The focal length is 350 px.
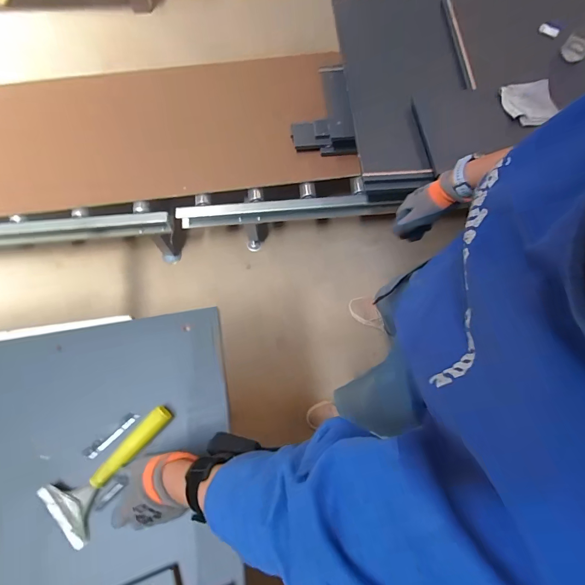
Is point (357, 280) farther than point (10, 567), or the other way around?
point (357, 280)

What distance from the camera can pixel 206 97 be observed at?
1.720 metres

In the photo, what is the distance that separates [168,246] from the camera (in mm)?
1477

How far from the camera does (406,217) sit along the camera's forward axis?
615 mm

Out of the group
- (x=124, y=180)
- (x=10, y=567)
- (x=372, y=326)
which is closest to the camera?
(x=10, y=567)

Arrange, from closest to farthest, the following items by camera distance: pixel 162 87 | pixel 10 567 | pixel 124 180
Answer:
1. pixel 10 567
2. pixel 162 87
3. pixel 124 180

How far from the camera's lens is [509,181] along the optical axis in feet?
0.975

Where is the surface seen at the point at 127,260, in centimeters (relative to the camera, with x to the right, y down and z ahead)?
(-72.4, -14.0, 155.5)

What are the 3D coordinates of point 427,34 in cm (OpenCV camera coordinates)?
(62.4, -119.3, 164.0)

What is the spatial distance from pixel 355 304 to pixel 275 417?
1.738 ft

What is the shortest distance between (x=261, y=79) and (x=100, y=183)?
1.003 m

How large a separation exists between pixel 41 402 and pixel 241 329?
848 millimetres

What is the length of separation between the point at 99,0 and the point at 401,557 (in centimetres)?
276.0

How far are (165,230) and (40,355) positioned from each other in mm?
750

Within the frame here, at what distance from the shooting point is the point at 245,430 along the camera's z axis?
3.941 feet

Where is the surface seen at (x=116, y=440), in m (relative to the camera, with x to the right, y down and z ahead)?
(-0.288, 0.242, 0.580)

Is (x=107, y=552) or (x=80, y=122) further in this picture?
(x=80, y=122)

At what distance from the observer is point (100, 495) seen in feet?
1.768

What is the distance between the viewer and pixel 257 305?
58.55 inches

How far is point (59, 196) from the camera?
1813 millimetres

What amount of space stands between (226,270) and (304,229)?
38.2cm

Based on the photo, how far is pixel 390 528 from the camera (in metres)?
0.219

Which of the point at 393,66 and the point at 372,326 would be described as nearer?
the point at 372,326
